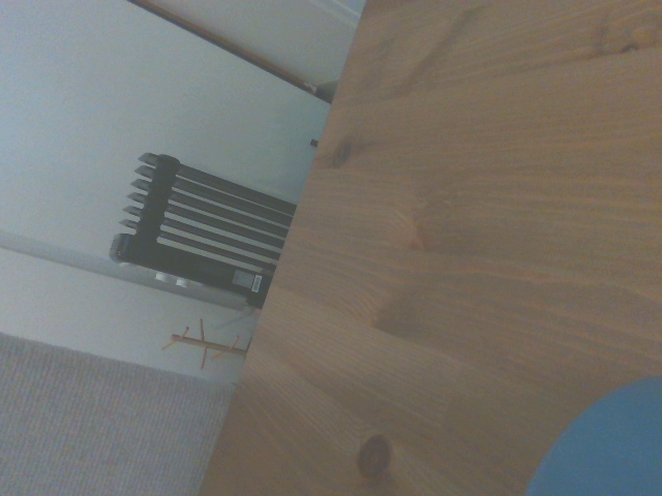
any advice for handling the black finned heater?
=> Let it cool before touching
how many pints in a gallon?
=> 8 pints
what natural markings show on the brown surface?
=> Wood grain and knots
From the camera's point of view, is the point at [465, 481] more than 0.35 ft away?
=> yes
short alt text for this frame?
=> Tilted indoor view past a tabletop
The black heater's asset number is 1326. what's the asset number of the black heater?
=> The black heater's asset number is 1326.
